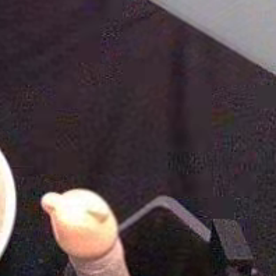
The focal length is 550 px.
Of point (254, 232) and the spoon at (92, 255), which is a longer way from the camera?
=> Point (254, 232).
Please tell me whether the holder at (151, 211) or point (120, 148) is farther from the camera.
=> Point (120, 148).
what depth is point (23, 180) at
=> About 36.2 cm.
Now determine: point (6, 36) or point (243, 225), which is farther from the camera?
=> Point (6, 36).
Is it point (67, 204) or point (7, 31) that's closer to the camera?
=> Point (67, 204).
